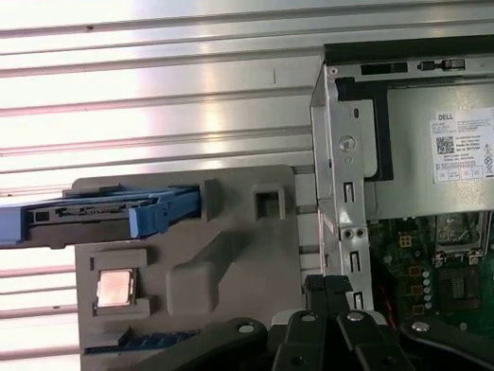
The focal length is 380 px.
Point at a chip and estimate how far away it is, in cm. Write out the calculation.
Location: (116, 289)
Edge pixels: (97, 288), (133, 288)
Size in pixels = 133 - 97 = 36 px
Physical size ≈ 3.4 cm
Depth = focal length × physical size / size in pixels = 380 × 3.4 / 36 = 35.9 cm
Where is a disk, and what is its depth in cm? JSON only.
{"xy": [95, 215], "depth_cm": 22.0}
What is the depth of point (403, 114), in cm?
22.2
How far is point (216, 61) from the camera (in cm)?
38.2
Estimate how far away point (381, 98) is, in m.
0.211
